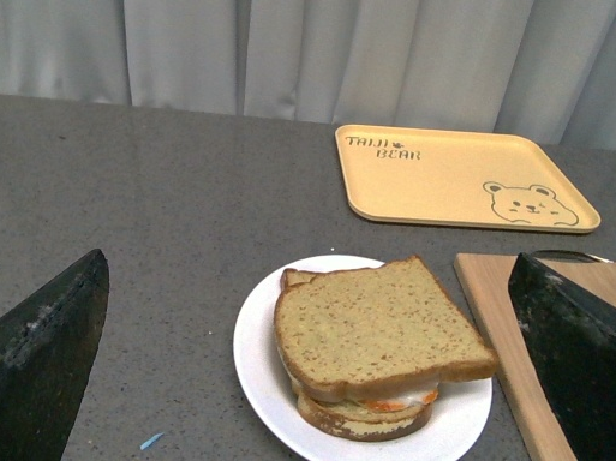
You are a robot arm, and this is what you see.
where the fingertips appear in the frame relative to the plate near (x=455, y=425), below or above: Above
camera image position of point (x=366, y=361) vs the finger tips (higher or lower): Lower
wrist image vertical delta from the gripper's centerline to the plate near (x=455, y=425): Down: 24 centimeters
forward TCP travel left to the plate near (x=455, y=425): 12 centimeters
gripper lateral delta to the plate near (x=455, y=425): Right: 13 centimeters
